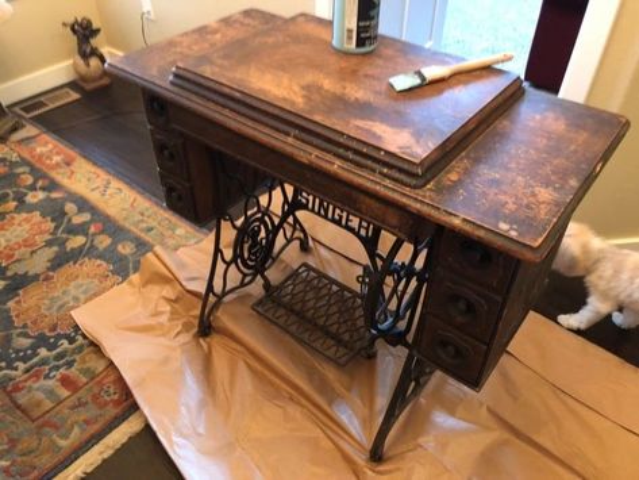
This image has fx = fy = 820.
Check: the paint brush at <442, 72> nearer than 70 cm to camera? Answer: No.
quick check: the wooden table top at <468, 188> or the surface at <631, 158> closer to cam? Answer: The wooden table top at <468, 188>.
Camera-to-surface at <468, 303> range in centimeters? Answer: 149 cm.
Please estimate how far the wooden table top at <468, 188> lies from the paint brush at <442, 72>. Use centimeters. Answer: 29 cm.
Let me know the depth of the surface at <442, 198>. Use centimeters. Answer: 138 cm.
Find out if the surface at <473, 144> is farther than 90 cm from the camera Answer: Yes.
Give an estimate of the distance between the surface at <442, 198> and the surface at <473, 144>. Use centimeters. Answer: 17 cm.
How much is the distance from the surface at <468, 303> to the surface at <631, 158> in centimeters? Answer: 90 cm.
